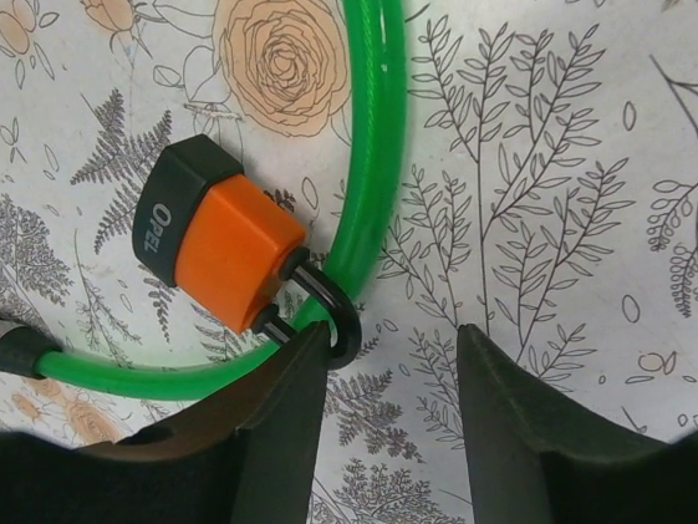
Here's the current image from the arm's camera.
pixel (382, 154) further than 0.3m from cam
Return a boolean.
False
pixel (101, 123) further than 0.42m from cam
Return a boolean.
False
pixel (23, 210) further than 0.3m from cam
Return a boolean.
False
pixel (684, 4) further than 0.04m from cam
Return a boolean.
True
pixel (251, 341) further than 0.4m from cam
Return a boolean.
False
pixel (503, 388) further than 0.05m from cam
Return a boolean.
True
